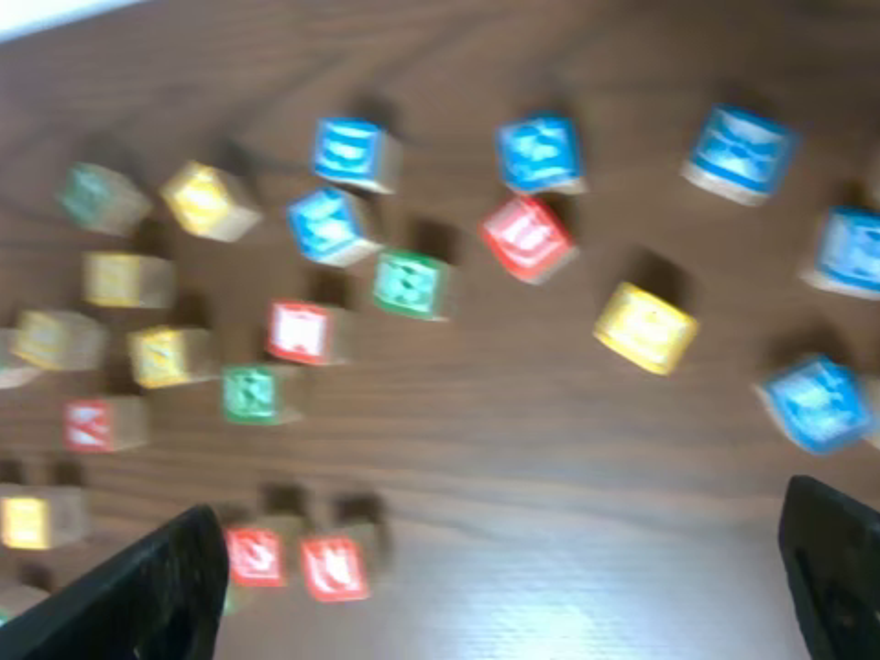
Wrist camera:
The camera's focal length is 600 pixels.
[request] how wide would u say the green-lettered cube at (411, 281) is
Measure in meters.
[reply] about 0.04m
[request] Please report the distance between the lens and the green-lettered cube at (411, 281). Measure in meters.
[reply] about 0.30m
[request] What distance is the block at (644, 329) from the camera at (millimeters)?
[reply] about 277mm
